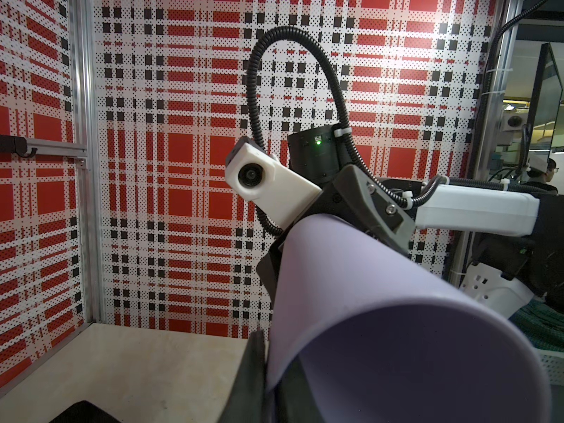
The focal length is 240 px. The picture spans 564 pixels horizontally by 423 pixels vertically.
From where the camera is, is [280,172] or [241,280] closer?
[280,172]

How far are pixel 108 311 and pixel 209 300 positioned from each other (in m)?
0.322

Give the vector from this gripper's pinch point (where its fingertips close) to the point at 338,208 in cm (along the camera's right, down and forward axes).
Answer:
(5.0, -5.2, 9.3)

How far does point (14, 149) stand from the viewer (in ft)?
1.375

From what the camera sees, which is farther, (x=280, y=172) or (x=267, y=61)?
(x=267, y=61)

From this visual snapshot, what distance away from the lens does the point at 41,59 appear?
0.485 m

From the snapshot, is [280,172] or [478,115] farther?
[478,115]

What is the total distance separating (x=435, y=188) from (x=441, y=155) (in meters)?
0.426

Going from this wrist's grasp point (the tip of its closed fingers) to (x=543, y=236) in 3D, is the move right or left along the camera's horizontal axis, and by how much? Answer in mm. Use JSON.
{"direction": "right", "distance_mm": 332}

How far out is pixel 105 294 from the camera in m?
0.695

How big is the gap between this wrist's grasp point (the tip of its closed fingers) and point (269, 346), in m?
0.017

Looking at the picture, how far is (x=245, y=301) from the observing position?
2.294ft

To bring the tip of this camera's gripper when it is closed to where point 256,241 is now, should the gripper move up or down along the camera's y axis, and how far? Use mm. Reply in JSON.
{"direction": "down", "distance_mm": 30}

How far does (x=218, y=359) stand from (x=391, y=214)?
56.0 cm

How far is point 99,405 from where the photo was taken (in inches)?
17.07

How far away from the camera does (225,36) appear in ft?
1.914

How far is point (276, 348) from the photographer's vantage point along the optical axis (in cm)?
7.2

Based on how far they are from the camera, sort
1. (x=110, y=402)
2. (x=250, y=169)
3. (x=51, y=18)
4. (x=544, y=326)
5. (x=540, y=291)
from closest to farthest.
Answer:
(x=250, y=169), (x=540, y=291), (x=110, y=402), (x=51, y=18), (x=544, y=326)

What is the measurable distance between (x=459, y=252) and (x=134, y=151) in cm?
91.4

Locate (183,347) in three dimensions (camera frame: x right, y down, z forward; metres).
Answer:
(-0.253, 0.325, 0.597)

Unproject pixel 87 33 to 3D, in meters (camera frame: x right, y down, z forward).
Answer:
(-0.492, -0.420, 0.565)

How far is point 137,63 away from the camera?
1.940 ft

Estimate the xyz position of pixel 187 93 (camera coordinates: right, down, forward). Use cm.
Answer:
(-24.8, -29.0, 60.5)

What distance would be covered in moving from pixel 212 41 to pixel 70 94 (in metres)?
0.378

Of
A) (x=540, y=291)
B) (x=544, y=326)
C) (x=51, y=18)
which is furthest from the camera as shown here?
(x=544, y=326)

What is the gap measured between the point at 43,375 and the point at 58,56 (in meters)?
0.671

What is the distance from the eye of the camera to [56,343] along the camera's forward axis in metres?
0.588
